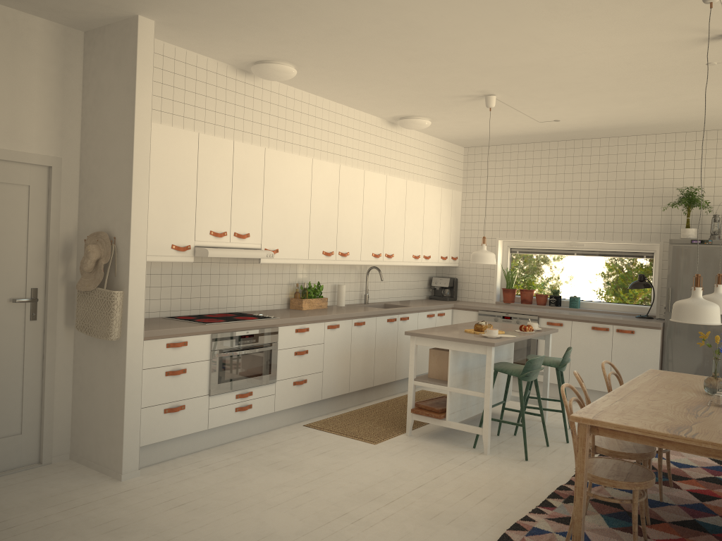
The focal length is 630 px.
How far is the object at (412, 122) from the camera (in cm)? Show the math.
Edges: (397, 120), (430, 124)
Real size ≈ 34.7 cm
Apparent size = √((430 - 397)² + (124 - 120)²) = 33 px
Depth = focal length × real size / apparent size = 630 × 34.7 / 33 = 662.5 cm
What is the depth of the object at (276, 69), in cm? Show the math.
Edges: (250, 67), (296, 73)
Real size ≈ 35.7 cm
Apparent size = √((296 - 250)² + (73 - 67)²) = 46 px
Depth = focal length × real size / apparent size = 630 × 35.7 / 46 = 488.9 cm
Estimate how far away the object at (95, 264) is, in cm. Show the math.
Edges: (102, 231), (88, 291)
Real size ≈ 39.2 cm
Apparent size = √((102 - 88)² + (291 - 231)²) = 62 px
Depth = focal length × real size / apparent size = 630 × 39.2 / 62 = 398.3 cm
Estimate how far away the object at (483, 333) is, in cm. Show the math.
Edges: (464, 331), (505, 333)
Real size ≈ 34.1 cm
Apparent size = √((505 - 464)² + (333 - 331)²) = 41 px
Depth = focal length × real size / apparent size = 630 × 34.1 / 41 = 524.0 cm
